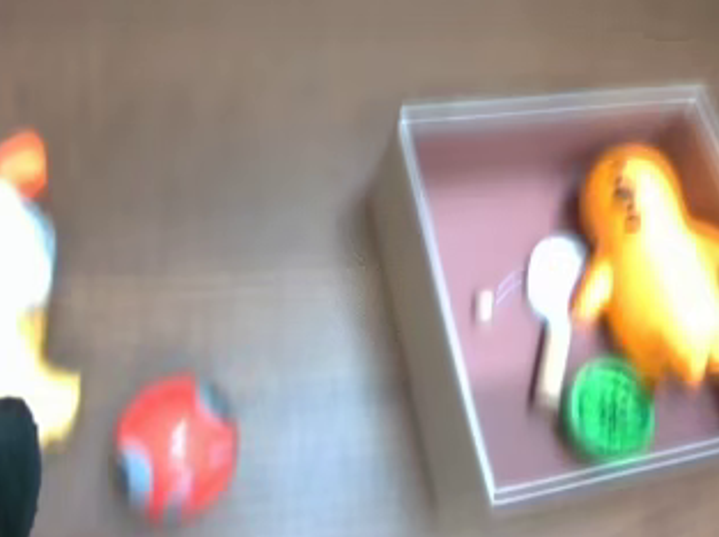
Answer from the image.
Is the x-value of the red ball larger than that of the orange toy at column 665, row 258 in the image? No.
If a crop mistakenly cut the green round toy at column 609, row 418 out of the photo, which half was kept, left or right? Left.
Would a leftward swipe starting at the red ball, as seen by the camera, head toward the green round toy at column 609, row 418? No.
